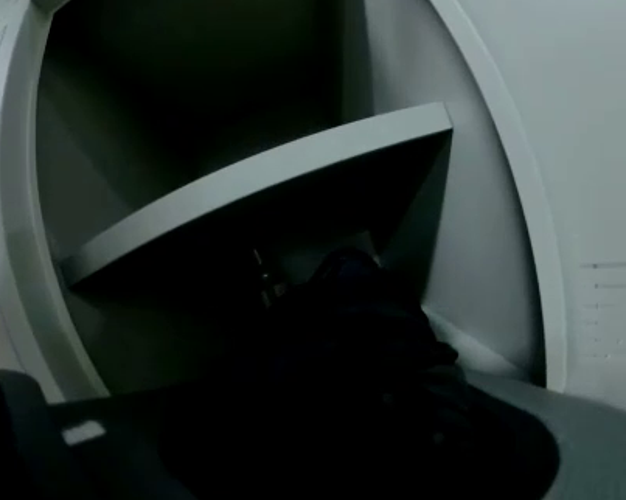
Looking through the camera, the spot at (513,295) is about 5 in away.
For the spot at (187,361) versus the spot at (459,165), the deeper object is the spot at (187,361).
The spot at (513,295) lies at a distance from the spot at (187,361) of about 12 in.
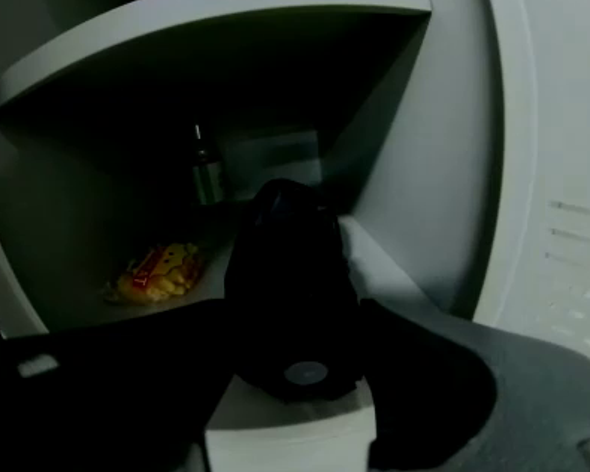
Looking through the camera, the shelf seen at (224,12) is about 3 in away.
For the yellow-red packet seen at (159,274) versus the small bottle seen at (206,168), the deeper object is the small bottle.
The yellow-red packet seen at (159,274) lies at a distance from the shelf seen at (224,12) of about 9 in.
